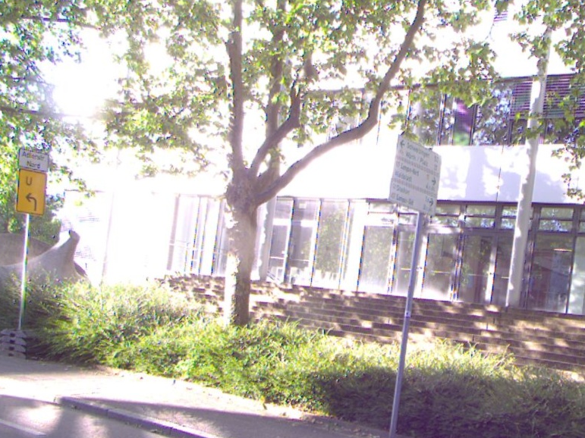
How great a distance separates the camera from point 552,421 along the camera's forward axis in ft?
26.7

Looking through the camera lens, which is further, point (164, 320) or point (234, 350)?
point (164, 320)

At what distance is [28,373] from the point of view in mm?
12005

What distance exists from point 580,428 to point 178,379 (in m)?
6.37

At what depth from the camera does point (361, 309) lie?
1912 cm

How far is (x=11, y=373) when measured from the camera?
11.8 m

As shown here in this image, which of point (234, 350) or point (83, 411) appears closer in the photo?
point (83, 411)

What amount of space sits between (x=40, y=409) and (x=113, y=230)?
18.9 meters

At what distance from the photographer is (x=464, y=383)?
31.1 ft

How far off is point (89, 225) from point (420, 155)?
2834cm

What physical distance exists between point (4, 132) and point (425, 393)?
15344mm

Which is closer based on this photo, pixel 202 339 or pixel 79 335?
pixel 202 339

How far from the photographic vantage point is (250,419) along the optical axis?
383 inches

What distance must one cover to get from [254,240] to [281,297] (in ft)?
29.9

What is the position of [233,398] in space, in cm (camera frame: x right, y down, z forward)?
(-86, 251, 1089)

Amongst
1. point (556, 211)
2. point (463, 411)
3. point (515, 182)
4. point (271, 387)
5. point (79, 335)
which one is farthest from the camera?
point (556, 211)

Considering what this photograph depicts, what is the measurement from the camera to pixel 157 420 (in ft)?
30.0

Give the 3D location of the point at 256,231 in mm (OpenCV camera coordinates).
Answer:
(-570, 216, 12607)

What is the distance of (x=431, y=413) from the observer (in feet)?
29.5

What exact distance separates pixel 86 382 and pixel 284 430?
151 inches

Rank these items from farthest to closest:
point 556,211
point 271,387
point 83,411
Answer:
point 556,211, point 271,387, point 83,411

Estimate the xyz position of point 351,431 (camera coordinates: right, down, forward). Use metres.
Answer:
(0.75, 2.63, 9.43)

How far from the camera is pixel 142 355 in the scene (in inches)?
482
